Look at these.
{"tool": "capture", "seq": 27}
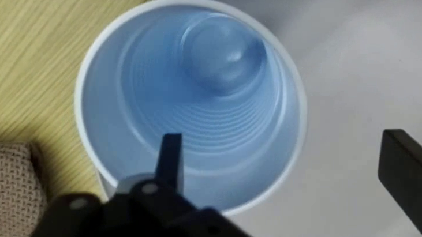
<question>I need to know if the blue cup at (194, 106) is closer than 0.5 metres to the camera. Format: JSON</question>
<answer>{"estimate": true}</answer>
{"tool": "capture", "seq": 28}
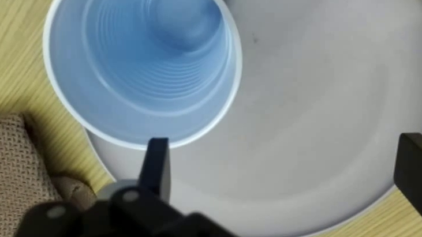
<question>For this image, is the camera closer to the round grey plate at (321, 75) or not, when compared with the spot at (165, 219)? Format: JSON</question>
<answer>{"estimate": false}</answer>
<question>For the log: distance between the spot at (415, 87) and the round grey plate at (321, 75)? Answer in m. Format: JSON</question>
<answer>{"estimate_m": 0.066}</answer>
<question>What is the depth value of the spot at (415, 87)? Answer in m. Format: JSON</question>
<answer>{"estimate_m": 0.303}</answer>
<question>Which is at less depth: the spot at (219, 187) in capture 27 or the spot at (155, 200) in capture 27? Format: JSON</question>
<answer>{"estimate": "spot at (155, 200) in capture 27"}</answer>
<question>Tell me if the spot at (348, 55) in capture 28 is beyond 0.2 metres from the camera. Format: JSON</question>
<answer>{"estimate": true}</answer>
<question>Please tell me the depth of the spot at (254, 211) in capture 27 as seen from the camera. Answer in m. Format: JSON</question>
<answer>{"estimate_m": 0.318}</answer>
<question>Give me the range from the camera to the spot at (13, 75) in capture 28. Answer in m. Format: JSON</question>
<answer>{"estimate_m": 0.333}</answer>
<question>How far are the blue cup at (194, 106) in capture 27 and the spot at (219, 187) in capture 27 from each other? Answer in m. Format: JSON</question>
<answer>{"estimate_m": 0.083}</answer>
